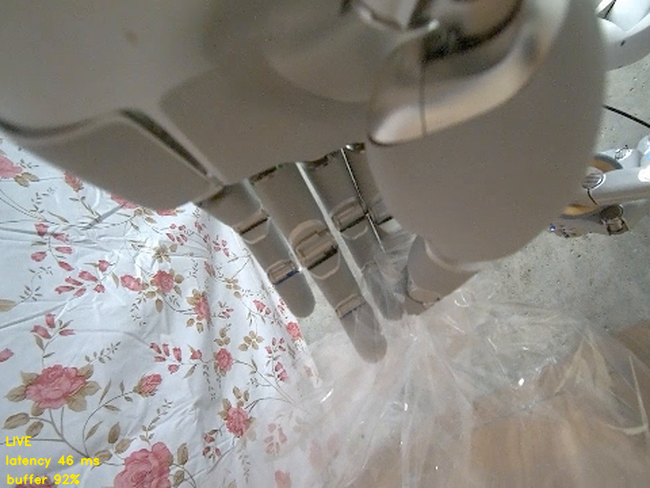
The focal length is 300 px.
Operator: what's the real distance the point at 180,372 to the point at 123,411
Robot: Roughly 0.108 metres.
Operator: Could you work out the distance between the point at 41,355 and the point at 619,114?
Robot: Roughly 1.191 metres.
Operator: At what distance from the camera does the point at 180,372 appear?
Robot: Roughly 0.640 metres.
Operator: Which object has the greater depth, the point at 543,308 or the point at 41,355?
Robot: The point at 543,308.
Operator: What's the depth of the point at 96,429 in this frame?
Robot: Roughly 0.507 metres.
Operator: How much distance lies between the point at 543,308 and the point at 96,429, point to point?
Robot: Roughly 0.908 metres.
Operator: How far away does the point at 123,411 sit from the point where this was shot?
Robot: Roughly 0.542 metres.
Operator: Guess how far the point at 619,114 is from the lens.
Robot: Roughly 0.617 metres.
